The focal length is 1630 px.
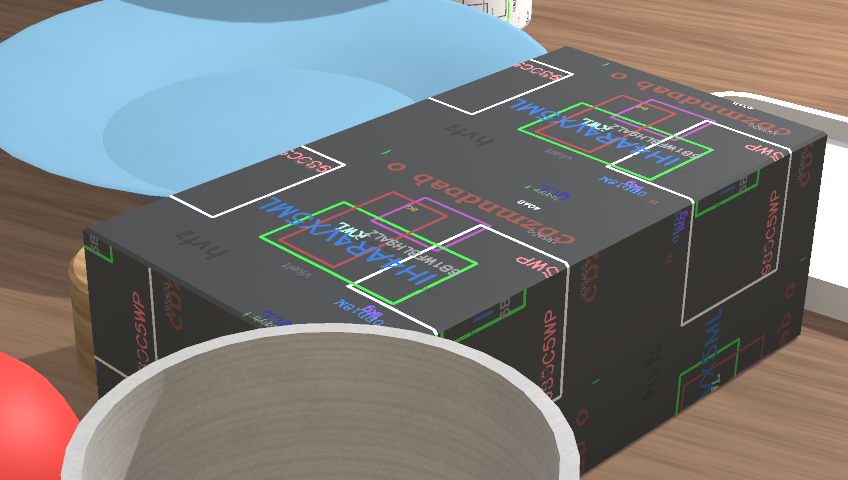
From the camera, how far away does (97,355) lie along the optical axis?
0.374 meters

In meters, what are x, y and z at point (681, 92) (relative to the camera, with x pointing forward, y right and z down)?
(0.433, 0.068, -0.039)

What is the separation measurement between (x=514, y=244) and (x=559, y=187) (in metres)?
0.031

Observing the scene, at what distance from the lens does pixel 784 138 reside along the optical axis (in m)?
0.407

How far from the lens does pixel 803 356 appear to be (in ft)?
1.410

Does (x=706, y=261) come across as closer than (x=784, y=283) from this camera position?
Yes

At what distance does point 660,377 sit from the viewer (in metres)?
0.391

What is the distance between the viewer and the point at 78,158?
51.3cm

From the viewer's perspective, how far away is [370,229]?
36.0 centimetres

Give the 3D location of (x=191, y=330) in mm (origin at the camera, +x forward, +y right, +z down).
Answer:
(341, -49, 19)

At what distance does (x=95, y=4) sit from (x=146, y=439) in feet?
1.175

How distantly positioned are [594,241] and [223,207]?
0.275 feet

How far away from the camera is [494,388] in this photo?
268 mm

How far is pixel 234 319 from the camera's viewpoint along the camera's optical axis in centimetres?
32.8

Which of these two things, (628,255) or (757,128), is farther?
(757,128)

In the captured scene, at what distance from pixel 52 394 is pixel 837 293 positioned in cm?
22.4

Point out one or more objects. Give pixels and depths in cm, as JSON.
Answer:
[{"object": "plate", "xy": [227, 81], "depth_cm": 58.6}]
